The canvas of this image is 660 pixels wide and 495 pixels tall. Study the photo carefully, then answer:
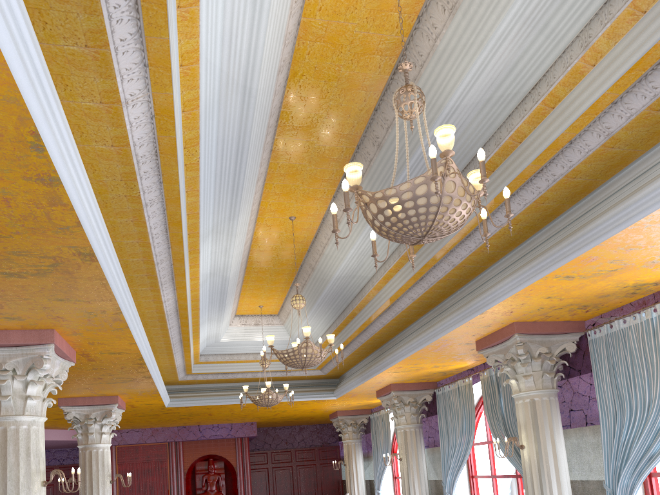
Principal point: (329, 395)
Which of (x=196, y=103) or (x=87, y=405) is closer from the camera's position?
(x=196, y=103)

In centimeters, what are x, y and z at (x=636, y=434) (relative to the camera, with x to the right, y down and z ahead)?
(362, 45, 651)

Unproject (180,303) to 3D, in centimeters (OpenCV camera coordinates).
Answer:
(-200, -124, 736)

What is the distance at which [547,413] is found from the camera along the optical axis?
24.1 ft

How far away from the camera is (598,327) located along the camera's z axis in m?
7.02

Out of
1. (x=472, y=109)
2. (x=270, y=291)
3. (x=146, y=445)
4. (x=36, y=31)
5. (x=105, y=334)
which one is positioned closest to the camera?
(x=36, y=31)

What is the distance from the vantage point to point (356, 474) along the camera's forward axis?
16394mm

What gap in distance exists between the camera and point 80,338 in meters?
6.25

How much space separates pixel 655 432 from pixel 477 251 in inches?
113

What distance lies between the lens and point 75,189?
10.5ft

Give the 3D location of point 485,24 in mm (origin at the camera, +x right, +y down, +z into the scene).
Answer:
(1081, -2581, 3833)

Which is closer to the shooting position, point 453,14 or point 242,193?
point 453,14

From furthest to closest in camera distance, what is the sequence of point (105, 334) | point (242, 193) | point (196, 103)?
point (105, 334)
point (242, 193)
point (196, 103)

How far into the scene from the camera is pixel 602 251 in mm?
4813

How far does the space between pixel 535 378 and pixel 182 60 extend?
573cm

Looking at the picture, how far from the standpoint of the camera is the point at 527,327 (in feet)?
23.5

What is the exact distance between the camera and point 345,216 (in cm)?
701

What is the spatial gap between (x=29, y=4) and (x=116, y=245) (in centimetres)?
274

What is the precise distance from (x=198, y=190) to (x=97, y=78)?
1.88 m

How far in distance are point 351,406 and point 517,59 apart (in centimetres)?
1171

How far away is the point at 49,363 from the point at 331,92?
3950 mm

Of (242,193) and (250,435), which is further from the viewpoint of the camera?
(250,435)

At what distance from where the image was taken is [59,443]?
16.4 metres
